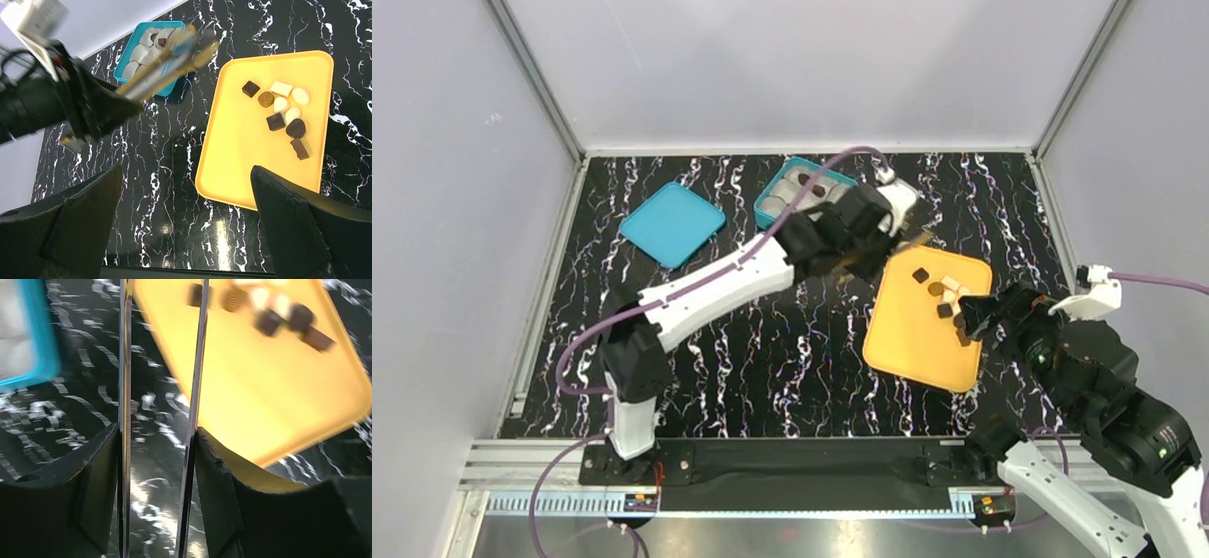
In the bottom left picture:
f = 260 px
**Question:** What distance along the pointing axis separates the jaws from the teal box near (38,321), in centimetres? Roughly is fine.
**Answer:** 20 centimetres

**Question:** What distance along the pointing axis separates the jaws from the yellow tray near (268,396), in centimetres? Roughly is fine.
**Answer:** 15 centimetres

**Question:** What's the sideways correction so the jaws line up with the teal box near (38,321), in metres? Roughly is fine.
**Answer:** left: 0.15 metres

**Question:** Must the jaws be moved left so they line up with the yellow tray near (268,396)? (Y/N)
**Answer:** N

